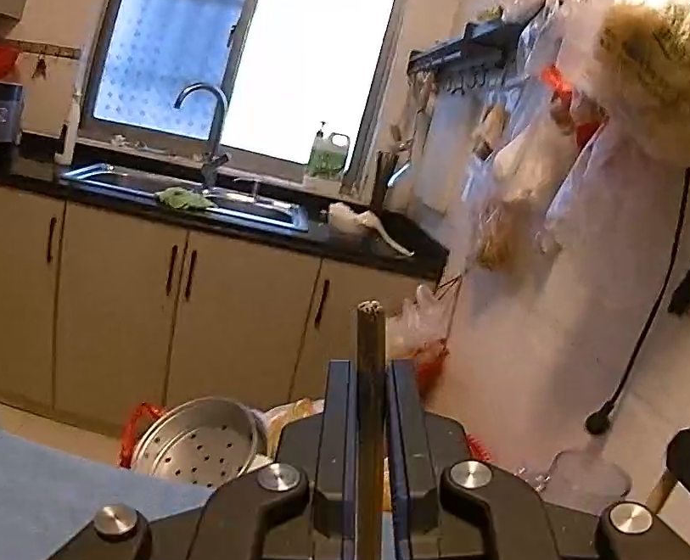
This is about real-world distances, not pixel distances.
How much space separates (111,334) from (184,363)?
233 mm

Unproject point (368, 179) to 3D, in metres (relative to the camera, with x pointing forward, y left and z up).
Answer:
(1.902, -0.087, 0.370)

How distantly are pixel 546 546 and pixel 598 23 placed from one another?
1.870ft

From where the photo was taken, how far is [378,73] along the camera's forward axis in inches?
75.01

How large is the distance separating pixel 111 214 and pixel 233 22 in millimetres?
999

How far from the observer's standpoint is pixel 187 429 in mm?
865

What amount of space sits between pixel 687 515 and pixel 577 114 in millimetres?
568

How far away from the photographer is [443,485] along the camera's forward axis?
0.259ft

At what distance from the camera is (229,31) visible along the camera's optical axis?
1.839 m

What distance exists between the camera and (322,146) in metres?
1.892

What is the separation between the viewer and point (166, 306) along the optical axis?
1401 mm

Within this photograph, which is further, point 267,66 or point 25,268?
point 267,66

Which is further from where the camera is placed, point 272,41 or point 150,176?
point 272,41

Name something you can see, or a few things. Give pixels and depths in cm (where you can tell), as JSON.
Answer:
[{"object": "metal steamer", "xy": [202, 445], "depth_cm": 85.8}, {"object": "wooden chopstick", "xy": [367, 508]}]

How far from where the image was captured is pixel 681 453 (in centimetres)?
15.8

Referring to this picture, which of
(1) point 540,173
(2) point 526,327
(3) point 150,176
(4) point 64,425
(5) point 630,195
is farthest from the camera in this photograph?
(3) point 150,176

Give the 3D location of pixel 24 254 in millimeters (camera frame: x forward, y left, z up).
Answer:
(1309, 932, 59)

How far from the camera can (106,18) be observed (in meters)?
1.696
